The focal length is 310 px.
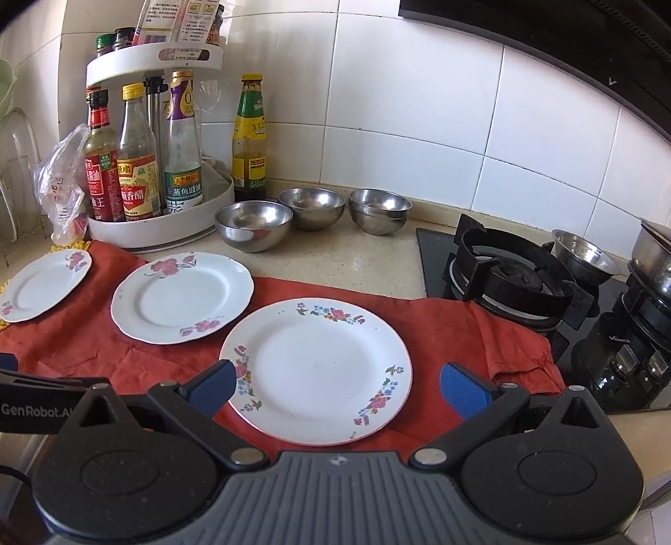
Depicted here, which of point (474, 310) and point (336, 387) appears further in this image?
point (474, 310)

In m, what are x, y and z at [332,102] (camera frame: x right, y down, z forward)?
(-0.011, -0.369, 0.534)

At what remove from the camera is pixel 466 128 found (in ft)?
1.721

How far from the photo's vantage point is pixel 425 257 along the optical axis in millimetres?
490

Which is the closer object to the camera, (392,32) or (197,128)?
(197,128)

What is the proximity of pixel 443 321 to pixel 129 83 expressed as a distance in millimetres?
593

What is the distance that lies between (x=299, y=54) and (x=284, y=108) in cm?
12.1

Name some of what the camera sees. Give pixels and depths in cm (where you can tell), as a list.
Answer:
- white turntable rack (167, 226): 41.5 cm
- tiled wall (419, 138): 55.3 cm
- gas stove (516, 281)
- beige countertop (356, 260): 46.6 cm

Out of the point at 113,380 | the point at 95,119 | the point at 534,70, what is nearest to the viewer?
the point at 113,380

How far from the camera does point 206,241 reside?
18.51 inches

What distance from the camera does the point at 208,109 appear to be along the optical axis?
56.0 centimetres

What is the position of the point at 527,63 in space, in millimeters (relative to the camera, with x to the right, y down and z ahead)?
(379, -454, 413)

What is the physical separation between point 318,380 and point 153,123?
50.6 centimetres

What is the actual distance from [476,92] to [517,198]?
9.76 inches

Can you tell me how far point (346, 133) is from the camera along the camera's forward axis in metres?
0.568

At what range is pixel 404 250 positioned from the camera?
1.688ft

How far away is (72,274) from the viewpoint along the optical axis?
32.5 cm

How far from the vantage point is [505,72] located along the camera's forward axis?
438mm
